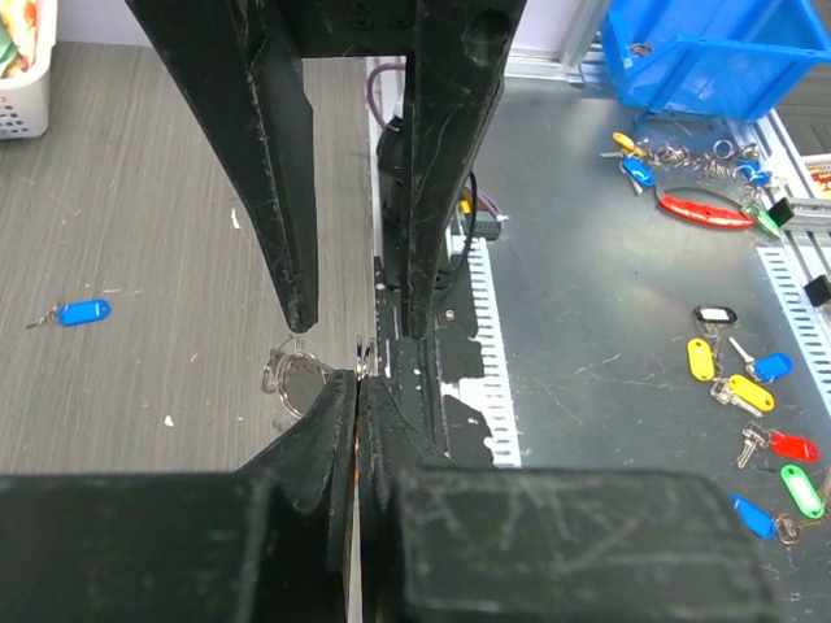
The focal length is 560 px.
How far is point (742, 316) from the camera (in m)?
0.62
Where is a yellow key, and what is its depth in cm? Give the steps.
Position in the image: (751, 392)
Edge pixels: (730, 379), (774, 407)
Size in the image = √((774 - 730)² + (407 - 379)²) = 52 px
Actual size ≈ 5.1 cm
Depth = focal length × actual size / size in the image = 560 × 5.1 / 52 = 54.9 cm
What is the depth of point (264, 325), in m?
0.56
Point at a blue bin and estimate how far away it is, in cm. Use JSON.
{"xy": [729, 51], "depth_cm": 67.9}
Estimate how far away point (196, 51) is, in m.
0.10
